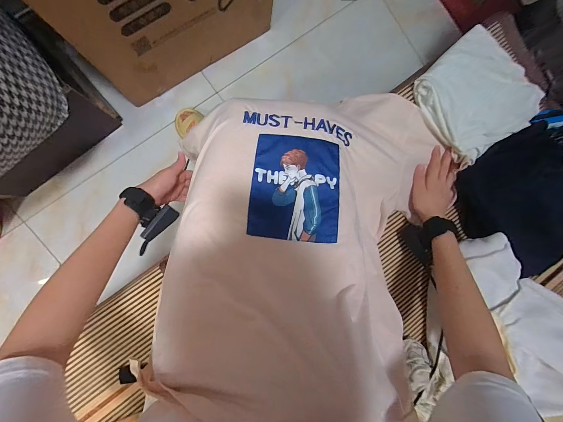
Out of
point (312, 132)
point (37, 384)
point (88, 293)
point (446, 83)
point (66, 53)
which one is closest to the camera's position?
point (37, 384)

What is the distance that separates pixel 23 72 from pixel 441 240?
34.86 inches

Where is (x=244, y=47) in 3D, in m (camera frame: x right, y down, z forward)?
(-0.143, -0.630, 0.913)

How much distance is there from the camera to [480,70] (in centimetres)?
46.4

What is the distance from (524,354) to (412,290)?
0.24m

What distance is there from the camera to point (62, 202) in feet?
2.77

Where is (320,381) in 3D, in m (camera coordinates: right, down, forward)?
(0.040, 0.173, 0.240)

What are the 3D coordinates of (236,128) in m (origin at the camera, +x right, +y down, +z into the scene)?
(-0.073, -0.134, 0.382)

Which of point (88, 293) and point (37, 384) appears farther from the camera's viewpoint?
point (88, 293)

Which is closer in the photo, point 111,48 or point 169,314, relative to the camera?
point 169,314

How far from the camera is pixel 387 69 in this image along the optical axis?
0.92 m

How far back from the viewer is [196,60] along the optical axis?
2.731 ft

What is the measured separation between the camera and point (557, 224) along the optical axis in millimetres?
476

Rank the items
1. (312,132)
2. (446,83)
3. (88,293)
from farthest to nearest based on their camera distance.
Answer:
(446,83), (312,132), (88,293)

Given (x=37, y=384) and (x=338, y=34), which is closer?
(x=37, y=384)

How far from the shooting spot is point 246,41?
90.3cm

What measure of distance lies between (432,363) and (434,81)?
0.56 meters

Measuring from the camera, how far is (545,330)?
1.567ft

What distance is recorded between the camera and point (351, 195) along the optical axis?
391 millimetres

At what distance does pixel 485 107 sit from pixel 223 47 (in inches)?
32.25

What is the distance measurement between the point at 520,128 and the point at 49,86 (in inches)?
40.97

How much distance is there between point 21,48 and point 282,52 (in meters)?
0.78

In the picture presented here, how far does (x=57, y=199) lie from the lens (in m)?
0.84
